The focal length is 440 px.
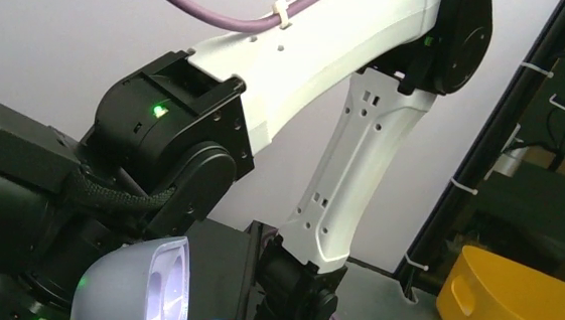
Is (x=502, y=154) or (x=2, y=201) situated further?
(x=502, y=154)

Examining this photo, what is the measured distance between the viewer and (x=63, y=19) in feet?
2.174

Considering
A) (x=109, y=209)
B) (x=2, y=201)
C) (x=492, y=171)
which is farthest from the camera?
(x=492, y=171)

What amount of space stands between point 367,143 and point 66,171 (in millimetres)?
270

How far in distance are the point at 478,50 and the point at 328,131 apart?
0.377m

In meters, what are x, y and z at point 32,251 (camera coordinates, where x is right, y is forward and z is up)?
(-0.112, 0.184, -0.041)

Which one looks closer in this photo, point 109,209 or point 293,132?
point 109,209

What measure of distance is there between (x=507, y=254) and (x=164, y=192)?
775 mm

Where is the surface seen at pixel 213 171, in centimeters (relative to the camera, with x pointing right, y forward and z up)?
(-3.6, 22.0, -0.6)

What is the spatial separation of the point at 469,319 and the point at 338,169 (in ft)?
1.314

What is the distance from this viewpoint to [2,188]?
0.548 feet

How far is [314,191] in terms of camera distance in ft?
1.401

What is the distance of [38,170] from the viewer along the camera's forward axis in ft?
0.577

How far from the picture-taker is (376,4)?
0.953ft

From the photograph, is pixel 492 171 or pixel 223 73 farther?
pixel 492 171

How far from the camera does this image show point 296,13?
27.7 cm

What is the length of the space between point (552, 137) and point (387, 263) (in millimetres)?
336

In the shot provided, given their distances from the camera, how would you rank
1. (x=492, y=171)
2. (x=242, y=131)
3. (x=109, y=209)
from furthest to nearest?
(x=492, y=171), (x=242, y=131), (x=109, y=209)

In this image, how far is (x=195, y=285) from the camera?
1.863 ft

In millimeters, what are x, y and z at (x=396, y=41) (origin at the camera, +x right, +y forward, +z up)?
(78, 317, 82)

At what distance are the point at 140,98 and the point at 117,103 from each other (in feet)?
0.049

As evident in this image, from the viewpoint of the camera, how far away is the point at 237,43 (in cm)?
26.1

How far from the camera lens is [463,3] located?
31.9cm
